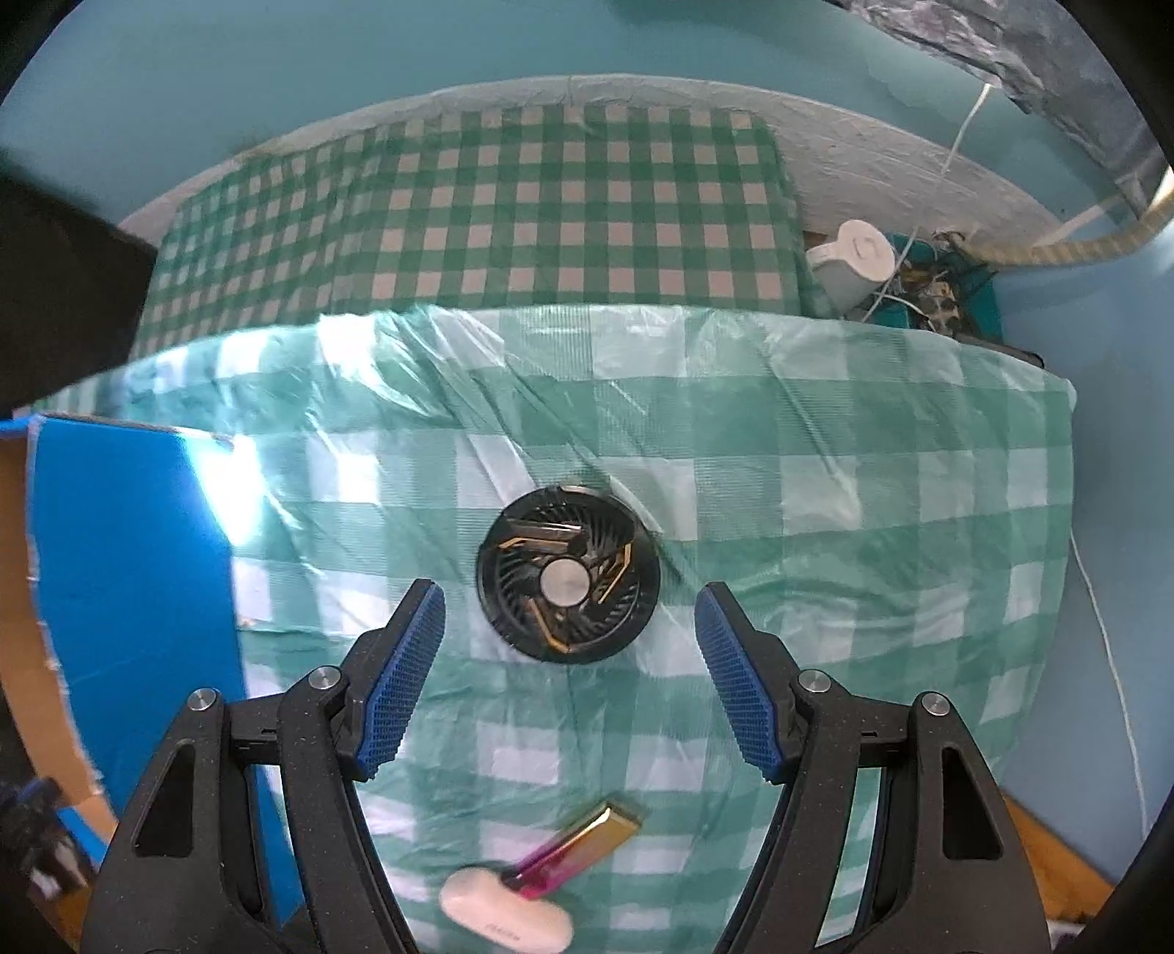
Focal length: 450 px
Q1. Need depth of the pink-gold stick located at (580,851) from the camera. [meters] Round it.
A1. About 0.15 meters

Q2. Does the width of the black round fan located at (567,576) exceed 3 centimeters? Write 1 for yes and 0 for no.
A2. 1

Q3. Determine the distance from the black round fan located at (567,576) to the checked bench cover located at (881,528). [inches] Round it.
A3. About 5 inches

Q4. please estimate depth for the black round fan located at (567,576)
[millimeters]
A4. About 135 millimeters

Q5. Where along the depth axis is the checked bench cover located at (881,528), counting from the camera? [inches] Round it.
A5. About 6 inches

